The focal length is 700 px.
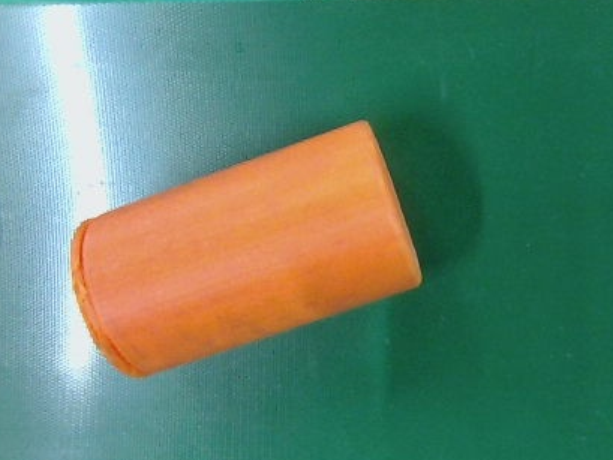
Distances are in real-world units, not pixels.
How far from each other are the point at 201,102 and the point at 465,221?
0.083 meters

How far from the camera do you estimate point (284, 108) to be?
0.202 metres

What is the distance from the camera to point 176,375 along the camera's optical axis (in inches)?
8.30

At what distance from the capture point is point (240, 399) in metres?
0.208

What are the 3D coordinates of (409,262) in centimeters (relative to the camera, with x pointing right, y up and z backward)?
(2.5, -0.8, -16.8)

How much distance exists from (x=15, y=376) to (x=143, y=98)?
0.303 feet

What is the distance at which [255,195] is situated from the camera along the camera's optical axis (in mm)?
172

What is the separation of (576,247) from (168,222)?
11.2 centimetres

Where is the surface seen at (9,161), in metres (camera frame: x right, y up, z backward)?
(-0.087, 0.020, -0.215)

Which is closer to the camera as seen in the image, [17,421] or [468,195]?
[468,195]

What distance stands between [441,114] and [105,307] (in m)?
0.103

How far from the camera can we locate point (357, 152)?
0.557 ft

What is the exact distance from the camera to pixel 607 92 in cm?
18.9

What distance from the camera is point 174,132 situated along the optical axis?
0.207m

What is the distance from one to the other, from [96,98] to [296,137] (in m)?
0.059

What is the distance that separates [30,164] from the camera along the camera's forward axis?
0.703 ft

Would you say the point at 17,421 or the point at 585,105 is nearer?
the point at 585,105

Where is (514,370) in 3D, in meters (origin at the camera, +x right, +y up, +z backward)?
(0.060, -0.041, -0.197)

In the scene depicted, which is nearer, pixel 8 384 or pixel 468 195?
pixel 468 195

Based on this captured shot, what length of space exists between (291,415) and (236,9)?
4.67 inches

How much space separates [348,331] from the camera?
0.203m
